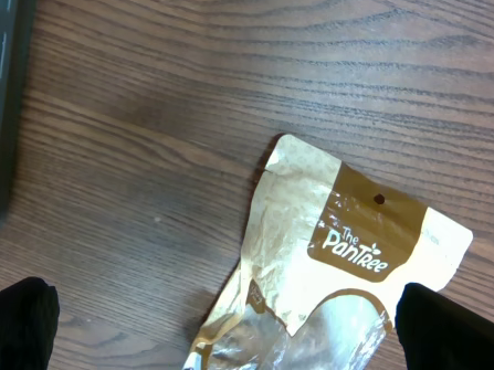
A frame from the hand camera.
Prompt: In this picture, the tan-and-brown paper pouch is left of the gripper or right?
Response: Right

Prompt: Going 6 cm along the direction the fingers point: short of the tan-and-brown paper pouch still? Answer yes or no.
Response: Yes

